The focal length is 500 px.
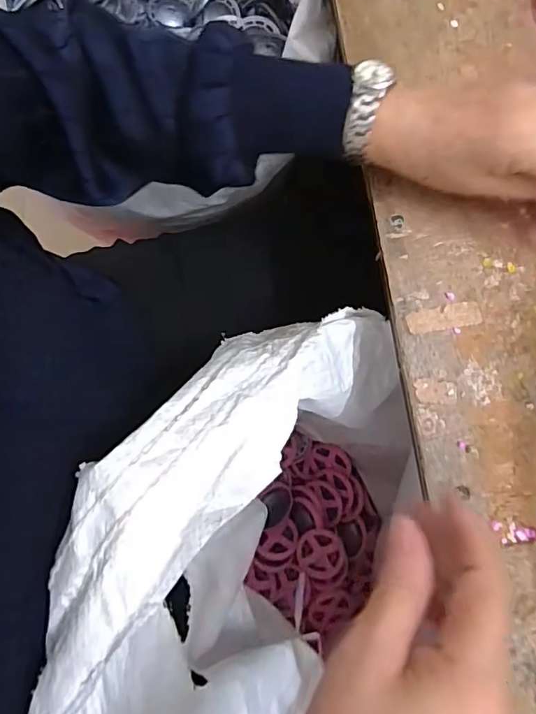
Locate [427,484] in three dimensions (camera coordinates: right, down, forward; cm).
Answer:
(9.3, 6.4, 31.6)

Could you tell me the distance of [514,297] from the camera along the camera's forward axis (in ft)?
1.049

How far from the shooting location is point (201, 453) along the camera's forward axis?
0.283 m

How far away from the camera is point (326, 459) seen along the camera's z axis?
804 mm

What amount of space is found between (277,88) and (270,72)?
1.0cm

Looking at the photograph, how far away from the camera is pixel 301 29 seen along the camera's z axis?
0.386 meters

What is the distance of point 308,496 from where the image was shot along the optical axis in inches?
31.90

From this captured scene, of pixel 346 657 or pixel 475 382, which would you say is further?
pixel 475 382

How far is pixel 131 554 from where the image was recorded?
264 millimetres

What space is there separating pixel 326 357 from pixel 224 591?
21.3 cm

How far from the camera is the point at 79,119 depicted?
27.5cm

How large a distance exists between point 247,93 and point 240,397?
0.177 meters

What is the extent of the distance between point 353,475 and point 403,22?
0.641m

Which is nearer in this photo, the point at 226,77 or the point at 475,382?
the point at 226,77

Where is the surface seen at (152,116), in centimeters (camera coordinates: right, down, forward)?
(-6.9, -14.7, 27.6)

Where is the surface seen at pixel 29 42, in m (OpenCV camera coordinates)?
(-0.128, -0.169, 0.237)

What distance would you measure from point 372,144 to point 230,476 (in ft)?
0.653

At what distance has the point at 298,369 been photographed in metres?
0.311

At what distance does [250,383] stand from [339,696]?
139 millimetres

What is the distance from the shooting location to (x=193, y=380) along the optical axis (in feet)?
1.009
